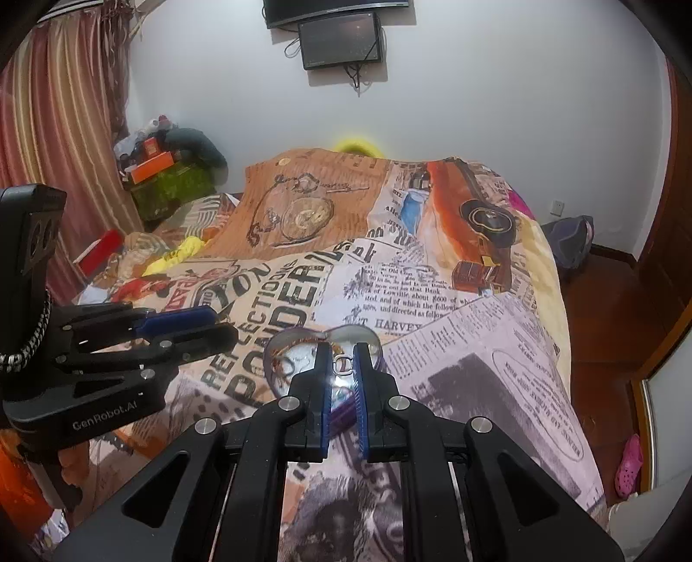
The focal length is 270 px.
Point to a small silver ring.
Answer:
(343,364)

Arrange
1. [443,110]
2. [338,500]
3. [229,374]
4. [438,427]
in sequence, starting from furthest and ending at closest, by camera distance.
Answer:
[443,110], [229,374], [338,500], [438,427]

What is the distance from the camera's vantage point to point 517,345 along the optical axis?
0.21 m

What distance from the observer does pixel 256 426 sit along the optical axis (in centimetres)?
6.7

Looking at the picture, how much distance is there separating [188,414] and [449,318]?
272 millimetres

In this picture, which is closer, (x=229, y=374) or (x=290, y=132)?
(x=229, y=374)

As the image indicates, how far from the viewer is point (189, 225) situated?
3.283 feet

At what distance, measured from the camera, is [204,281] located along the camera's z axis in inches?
15.08

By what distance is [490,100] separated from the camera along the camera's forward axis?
902 millimetres

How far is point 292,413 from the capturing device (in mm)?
73

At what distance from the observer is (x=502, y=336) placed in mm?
223

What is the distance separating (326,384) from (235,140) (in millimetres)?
1763

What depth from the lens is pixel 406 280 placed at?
30.8 centimetres

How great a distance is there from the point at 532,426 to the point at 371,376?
162mm

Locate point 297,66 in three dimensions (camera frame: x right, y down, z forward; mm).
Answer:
(-209, -1154, 1045)

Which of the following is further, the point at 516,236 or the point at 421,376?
the point at 516,236

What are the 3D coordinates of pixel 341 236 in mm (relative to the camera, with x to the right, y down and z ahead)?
(8, -95, 505)

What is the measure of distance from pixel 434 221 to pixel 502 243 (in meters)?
0.16
